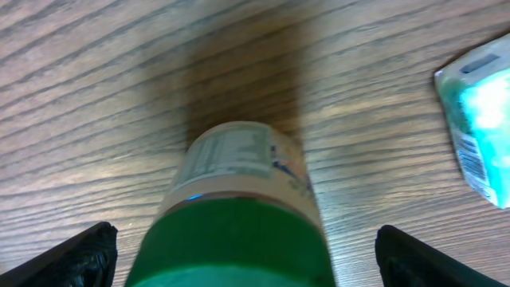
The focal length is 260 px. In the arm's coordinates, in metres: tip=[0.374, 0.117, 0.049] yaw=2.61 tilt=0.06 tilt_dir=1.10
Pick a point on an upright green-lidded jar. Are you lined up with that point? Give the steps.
Upright green-lidded jar: at (240, 215)
Where the gripper would land: (252, 158)
Offset right in the image ≈ -0.003 m
Offset up in the image ≈ 0.024 m (measured parallel to the ground, though from here the point appears below the landing spot)
Image right, in the arm's axes = (cos(yaw), sin(yaw)) = (cos(2.61), sin(2.61)) = (-0.862, 0.507)
Image up, in the arm's axes = (-sin(yaw), cos(yaw)) = (-0.507, -0.862)
Move = offset right * image right + offset up * image up = -0.003 * (-0.862, 0.507) + 0.024 * (-0.507, -0.862) = (-0.010, -0.022) m
Target = tip + move = (0.374, 0.117) + (-0.010, -0.022) = (0.364, 0.095) m
Length of the move = sqrt((-0.010)^2 + (-0.022)^2) = 0.024 m
Lined up (within 0.02 m)? 0.024 >= 0.02, so no
